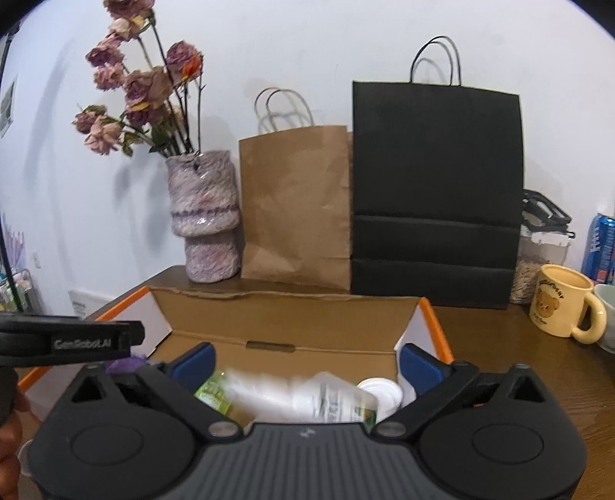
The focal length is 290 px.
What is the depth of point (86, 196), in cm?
70.8
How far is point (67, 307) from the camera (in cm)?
99.4
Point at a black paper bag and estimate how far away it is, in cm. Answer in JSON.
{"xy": [434, 192], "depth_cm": 35.8}
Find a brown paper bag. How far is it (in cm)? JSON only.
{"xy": [295, 208], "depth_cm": 46.8}
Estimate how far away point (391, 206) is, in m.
0.383
